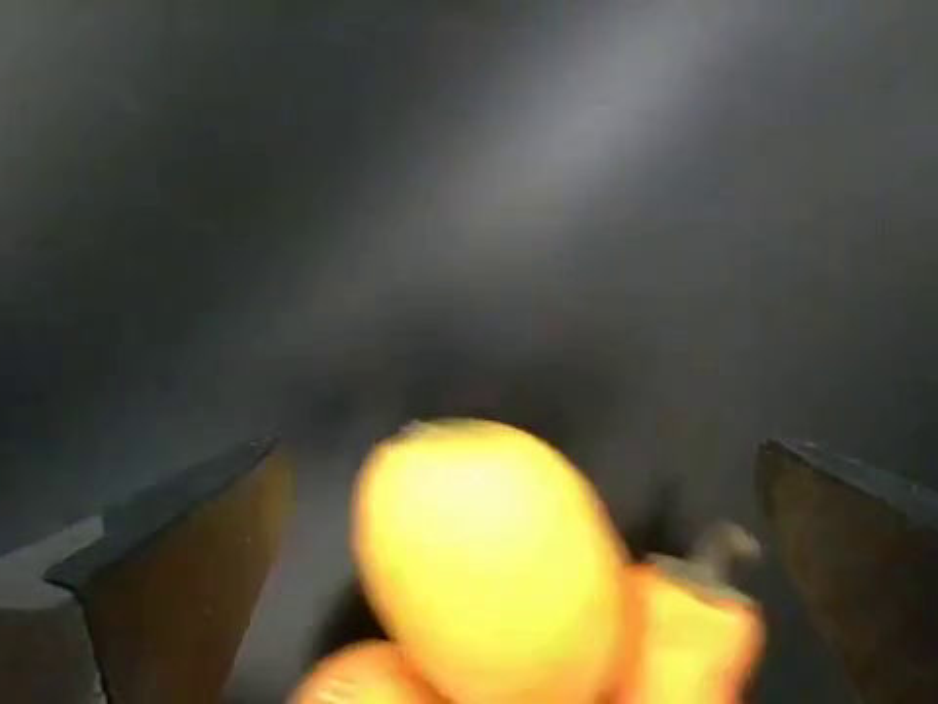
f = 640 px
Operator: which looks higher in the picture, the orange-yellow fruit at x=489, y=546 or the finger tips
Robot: The finger tips.
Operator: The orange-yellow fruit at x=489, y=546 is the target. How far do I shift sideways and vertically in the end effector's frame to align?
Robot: 0.007m left / 0.031m down.
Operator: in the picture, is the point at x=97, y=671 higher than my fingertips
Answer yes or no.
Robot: No.
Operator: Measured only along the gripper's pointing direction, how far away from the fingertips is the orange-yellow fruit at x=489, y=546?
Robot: 0.020m.
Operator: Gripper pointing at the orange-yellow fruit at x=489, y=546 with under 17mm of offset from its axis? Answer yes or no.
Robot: no
